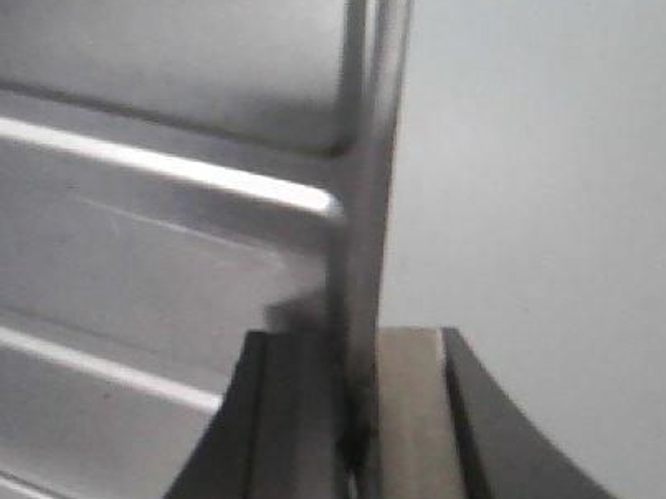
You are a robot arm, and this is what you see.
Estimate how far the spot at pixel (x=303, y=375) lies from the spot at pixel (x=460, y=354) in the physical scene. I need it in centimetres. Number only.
2.2
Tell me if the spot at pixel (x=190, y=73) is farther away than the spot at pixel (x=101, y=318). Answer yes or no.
No.
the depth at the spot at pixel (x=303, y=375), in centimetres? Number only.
10.3
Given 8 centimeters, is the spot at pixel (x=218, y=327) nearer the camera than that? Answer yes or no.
No.
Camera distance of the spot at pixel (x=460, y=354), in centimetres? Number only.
11.1
